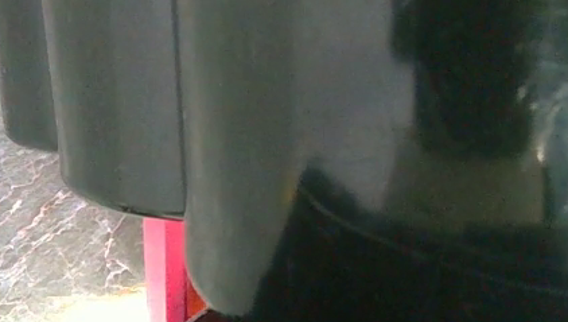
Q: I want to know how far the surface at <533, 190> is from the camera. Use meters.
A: 0.054 m.
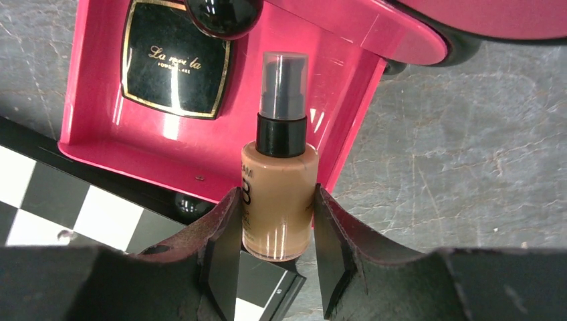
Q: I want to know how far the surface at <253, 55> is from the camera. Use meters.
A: 0.198 m.
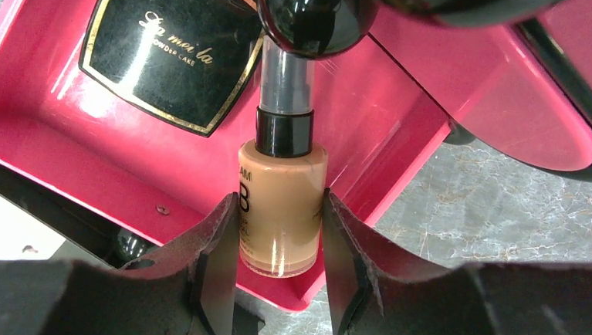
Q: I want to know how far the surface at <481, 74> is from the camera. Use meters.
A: 0.092 m.
